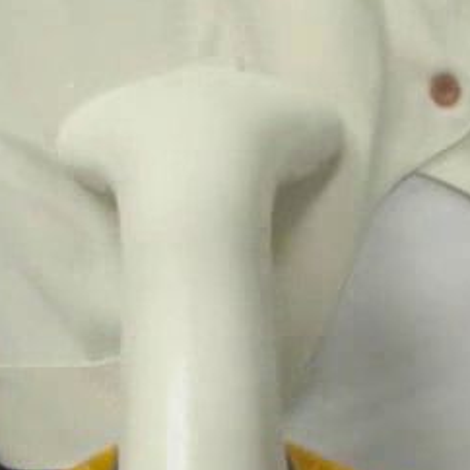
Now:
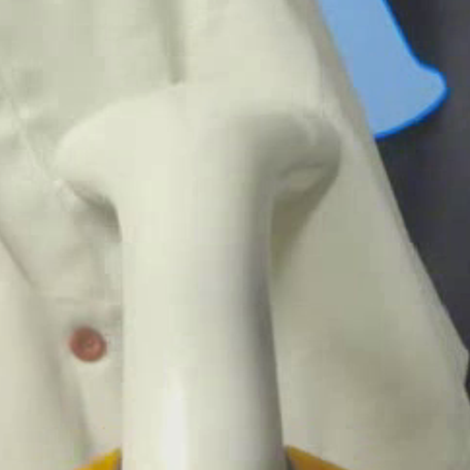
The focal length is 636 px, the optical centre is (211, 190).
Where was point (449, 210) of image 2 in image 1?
out of view
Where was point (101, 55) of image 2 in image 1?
out of view
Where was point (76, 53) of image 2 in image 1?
out of view
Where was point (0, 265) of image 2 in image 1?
out of view
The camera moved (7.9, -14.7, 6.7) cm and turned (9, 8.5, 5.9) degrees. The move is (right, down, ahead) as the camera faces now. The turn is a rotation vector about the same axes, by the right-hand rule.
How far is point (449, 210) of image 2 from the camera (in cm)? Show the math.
Match in image 1: out of view, so can't triangulate
Estimated depth ≈ 70.7 cm
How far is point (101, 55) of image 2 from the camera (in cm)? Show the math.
Match in image 1: out of view, so can't triangulate
Estimated depth ≈ 27.3 cm
